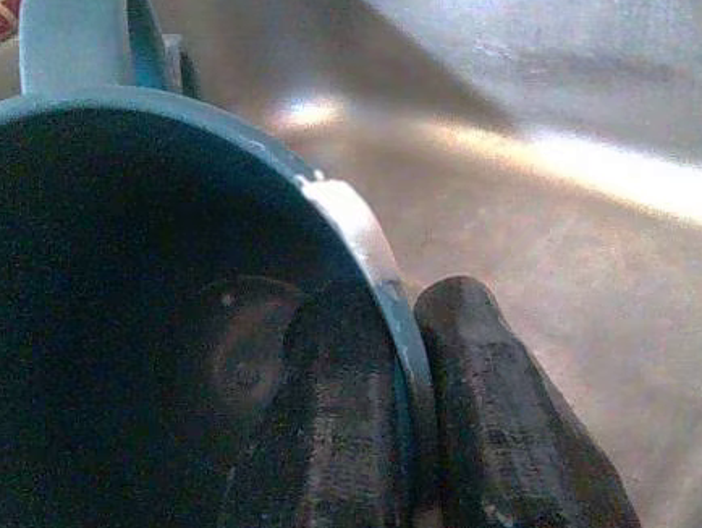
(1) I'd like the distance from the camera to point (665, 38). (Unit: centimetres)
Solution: 25.3 centimetres
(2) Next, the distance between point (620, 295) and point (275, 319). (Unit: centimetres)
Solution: 20.4 centimetres
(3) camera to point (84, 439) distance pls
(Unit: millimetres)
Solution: 115 millimetres
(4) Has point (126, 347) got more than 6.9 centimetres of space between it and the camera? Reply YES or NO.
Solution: YES
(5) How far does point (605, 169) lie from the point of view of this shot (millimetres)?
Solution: 313 millimetres
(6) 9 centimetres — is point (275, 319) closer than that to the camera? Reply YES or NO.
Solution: NO
